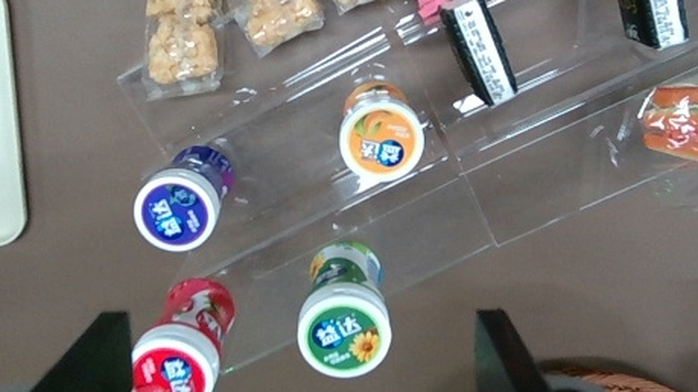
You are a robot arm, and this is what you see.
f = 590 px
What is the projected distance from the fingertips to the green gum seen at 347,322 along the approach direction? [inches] 6.9 in
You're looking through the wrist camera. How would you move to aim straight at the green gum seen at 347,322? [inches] right: 0.4 in and down: 3.6 in
